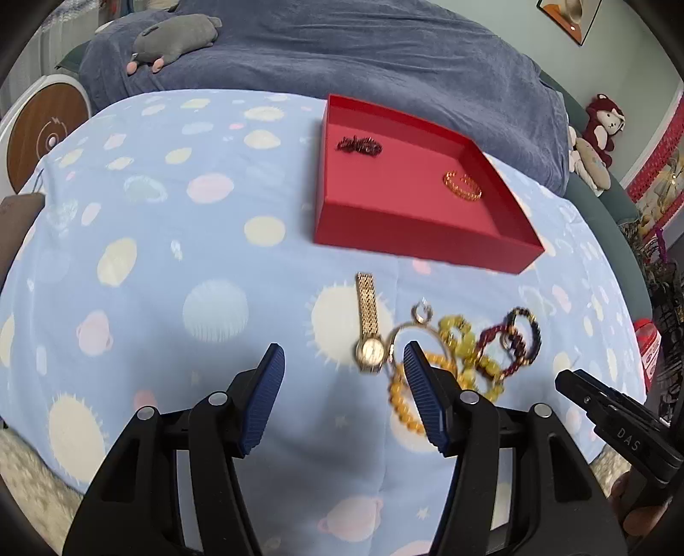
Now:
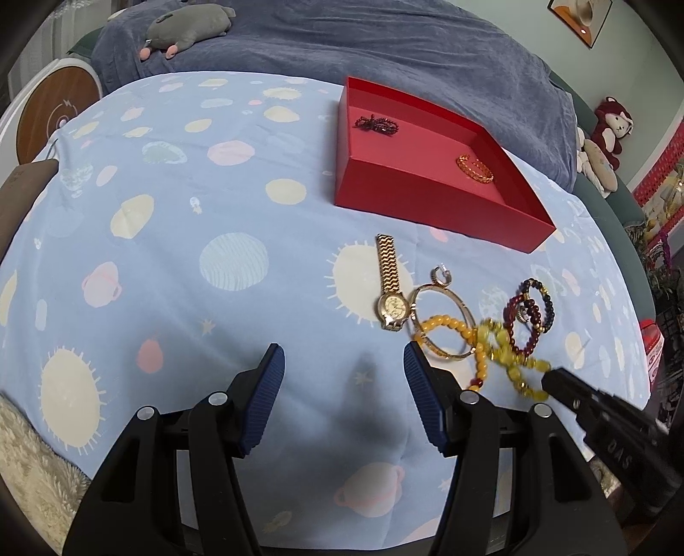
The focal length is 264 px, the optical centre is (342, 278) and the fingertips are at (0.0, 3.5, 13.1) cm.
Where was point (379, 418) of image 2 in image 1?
[356, 456]
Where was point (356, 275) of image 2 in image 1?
[335, 319]
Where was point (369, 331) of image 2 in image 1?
[348, 376]
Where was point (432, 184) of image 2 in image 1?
[412, 221]
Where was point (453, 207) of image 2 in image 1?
[436, 240]
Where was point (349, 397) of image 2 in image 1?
[327, 438]
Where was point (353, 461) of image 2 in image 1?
[333, 494]
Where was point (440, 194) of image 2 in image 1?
[421, 230]
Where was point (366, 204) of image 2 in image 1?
[346, 240]
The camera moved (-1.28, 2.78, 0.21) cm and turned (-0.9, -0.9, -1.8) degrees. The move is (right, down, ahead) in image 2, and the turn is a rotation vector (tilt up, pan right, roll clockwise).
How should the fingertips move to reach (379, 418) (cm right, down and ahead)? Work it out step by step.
In image 1: (356, 456)
Lens distortion: too large to triangulate
Estimated depth ≈ 13.3 cm
Right of the camera ≈ 2.1 cm
Down from the camera ≈ 7.9 cm
Offset = (right, down, depth) - fingertips = (2.1, 7.9, 13.3) - (0.0, 3.5, 13.1) = (2.1, 4.4, 0.2) cm
If I closed now, would that point be between the fingertips? no
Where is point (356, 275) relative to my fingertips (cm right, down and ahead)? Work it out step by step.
In image 1: (335, 319)
Lens distortion: small
Corrected for the turn = (335, 319) rotated by (0.9, 0.9, 1.8) degrees = (338, 315)
Disparity in y = 315 - 275 = 40 px
Pixels from centre = 315 - 278 = 37 px
Depth = (focal length × move down - pixels from centre × move ahead) / disparity = (264 × 2.78 - 37 × 0.21) / 40 = (733.92 - 7.77) / 40 = 726.15 / 40 = 18.2 cm
Right of the camera = (x - centre x) × depth / focal length = (356 - 342) × 18.2 / 264 = 1.0 cm
Down from the camera = (y - centre y) × depth / focal length = (275 - 278) × 18.2 / 264 = -0.2 cm
Offset = (right, down, depth) - fingertips = (1.0, -0.2, 18.2) - (0.0, 3.5, 13.1) = (1.0, -3.7, 5.1) cm
If I closed now, would that point be between the fingertips? no
